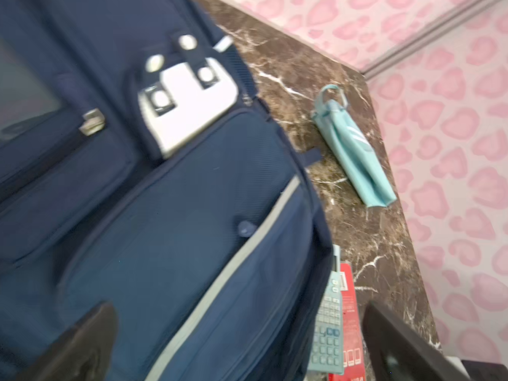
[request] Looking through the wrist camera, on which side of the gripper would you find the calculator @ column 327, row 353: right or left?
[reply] right
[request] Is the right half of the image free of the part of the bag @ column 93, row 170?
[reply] yes
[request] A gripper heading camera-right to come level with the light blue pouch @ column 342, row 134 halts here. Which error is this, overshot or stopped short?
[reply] stopped short
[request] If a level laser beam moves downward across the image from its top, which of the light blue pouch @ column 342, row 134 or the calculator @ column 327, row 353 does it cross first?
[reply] the light blue pouch
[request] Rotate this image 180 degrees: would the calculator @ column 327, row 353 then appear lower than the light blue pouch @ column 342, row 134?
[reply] no
